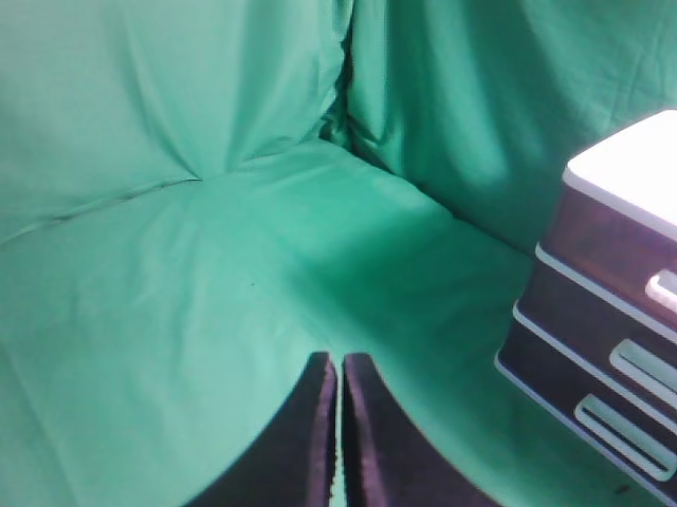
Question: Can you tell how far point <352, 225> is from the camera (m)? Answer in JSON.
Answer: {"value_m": 0.900}

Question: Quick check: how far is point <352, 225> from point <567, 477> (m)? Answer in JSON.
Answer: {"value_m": 0.492}

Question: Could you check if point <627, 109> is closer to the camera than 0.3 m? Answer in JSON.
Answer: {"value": false}

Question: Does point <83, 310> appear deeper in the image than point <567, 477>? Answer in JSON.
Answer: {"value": true}

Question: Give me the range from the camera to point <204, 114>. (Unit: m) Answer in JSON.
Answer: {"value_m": 0.906}

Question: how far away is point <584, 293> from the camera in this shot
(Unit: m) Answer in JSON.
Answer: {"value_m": 0.522}

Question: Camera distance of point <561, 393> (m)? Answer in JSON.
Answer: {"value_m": 0.596}

